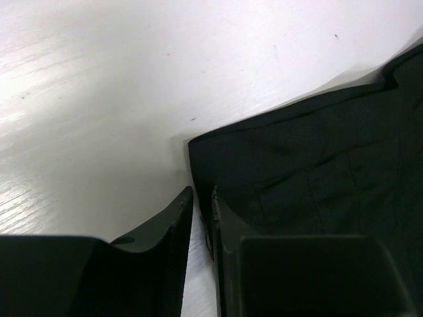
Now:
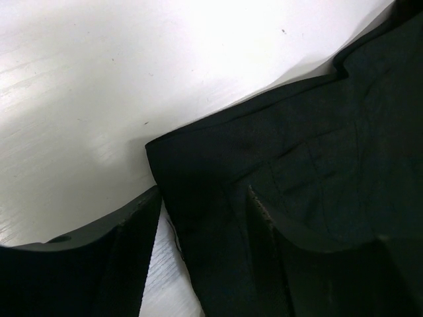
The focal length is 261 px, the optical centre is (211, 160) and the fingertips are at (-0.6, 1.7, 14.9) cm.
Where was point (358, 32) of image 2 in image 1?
[412, 41]
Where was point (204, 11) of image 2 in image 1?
[260, 11]
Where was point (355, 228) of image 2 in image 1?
[388, 247]
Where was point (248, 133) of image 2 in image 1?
[288, 138]
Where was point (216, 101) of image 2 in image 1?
[262, 102]
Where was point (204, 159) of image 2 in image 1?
[244, 160]
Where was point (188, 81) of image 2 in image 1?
[237, 81]
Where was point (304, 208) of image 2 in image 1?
[337, 220]
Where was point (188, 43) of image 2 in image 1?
[241, 42]
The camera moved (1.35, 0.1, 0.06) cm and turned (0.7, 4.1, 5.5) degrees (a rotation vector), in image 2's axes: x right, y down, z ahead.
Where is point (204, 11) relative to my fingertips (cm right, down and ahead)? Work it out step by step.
Match in image 1: (260, 11)
Lens distortion: small
Without the rotation = (260, 11) rotated by (-0.7, -4.1, -5.5) degrees = (227, 13)
Disparity in x = 227 - 204 = 23 px
Pixels from centre = 227 - 211 = 16 px
Depth = (focal length · move right - pixels from centre · move ahead) / disparity = (261 · 1.35 - 16 · 0.06) / 23 = (352.35 - 0.96) / 23 = 351.39 / 23 = 15.3 cm
Right of the camera ≈ -0.4 cm
Down from the camera ≈ -8.9 cm
From the fingertips = (right, down, depth) - fingertips = (-0.4, -8.9, 15.3) - (-0.6, 1.7, 14.9) = (0.2, -10.6, 0.4) cm
If I closed now, would that point be between the fingertips? no
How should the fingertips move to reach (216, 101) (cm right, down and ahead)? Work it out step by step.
Match in image 1: (262, 102)
Lens distortion: small
Without the rotation = (262, 102) rotated by (-0.7, -4.1, -5.5) degrees = (237, 102)
Disparity in x = 237 - 216 = 21 px
Pixels from centre = 237 - 211 = 26 px
Depth = (focal length · move right - pixels from centre · move ahead) / disparity = (261 · 1.35 - 26 · 0.06) / 21 = (352.35 - 1.56) / 21 = 350.79 / 21 = 16.7 cm
Right of the camera = (x - centre x) · depth / focal length = (216 - 211) · 16.7 / 261 = 0.3 cm
Down from the camera = (y - centre y) · depth / focal length = (101 - 160) · 16.7 / 261 = -3.8 cm
From the fingertips = (right, down, depth) - fingertips = (0.3, -3.8, 16.7) - (-0.6, 1.7, 14.9) = (0.9, -5.5, 1.8) cm
If I closed now, would that point be between the fingertips? no
